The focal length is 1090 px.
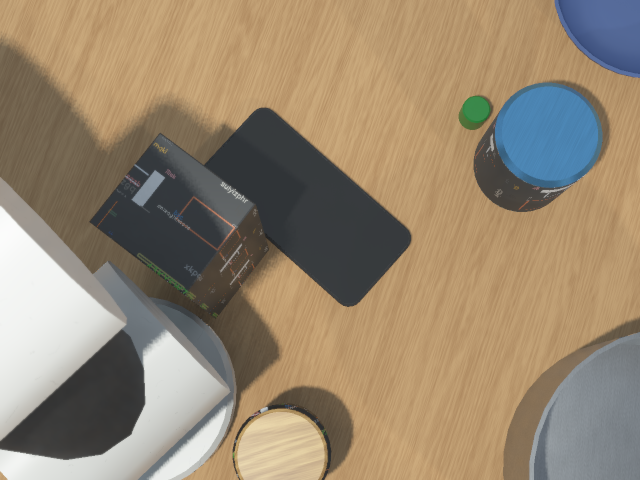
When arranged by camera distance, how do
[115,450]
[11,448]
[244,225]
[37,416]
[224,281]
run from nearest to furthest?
[37,416]
[11,448]
[115,450]
[244,225]
[224,281]

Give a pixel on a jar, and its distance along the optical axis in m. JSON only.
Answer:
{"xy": [282, 445], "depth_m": 0.704}

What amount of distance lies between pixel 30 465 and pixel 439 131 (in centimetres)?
42.2

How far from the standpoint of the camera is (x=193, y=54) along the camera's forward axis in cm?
86.7

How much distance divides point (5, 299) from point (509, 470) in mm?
503

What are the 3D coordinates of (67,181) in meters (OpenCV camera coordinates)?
(-0.197, -0.046, 0.852)

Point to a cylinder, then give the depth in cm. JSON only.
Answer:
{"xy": [474, 112], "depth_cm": 83.6}

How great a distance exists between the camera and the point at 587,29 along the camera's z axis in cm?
86.5

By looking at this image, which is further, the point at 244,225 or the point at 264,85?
the point at 264,85

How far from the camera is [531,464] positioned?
0.712m

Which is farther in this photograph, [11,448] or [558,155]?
[558,155]

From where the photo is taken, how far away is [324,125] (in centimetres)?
86.0

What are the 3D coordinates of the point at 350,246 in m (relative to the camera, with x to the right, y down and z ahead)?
(0.023, 0.005, 0.839)

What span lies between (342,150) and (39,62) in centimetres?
25.0

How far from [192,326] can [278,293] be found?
0.250 feet

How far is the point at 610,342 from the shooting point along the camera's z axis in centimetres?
73.0

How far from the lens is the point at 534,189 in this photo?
758 mm

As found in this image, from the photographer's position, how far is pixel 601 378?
830 mm

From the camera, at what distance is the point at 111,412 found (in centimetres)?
55.5
